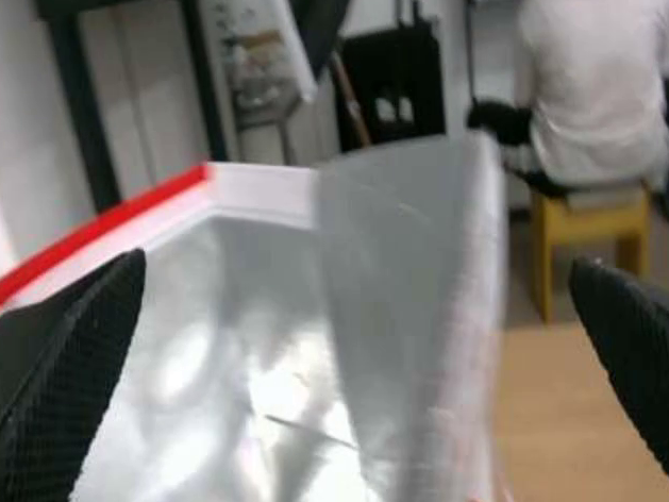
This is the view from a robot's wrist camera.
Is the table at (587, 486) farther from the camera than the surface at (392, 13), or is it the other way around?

The surface at (392, 13)

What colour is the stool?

Yellow

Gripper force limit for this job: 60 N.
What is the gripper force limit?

The gripper force limit is 60 N.

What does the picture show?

A blurry close-up of a container with a shiny silver lining between two dark gripper fingers, with a person sitting on a stool in the background.

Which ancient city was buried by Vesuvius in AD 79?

Pompeii was buried when Mount Vesuvius erupted in AD 79.

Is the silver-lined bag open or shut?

Open

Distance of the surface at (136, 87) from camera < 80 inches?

Yep

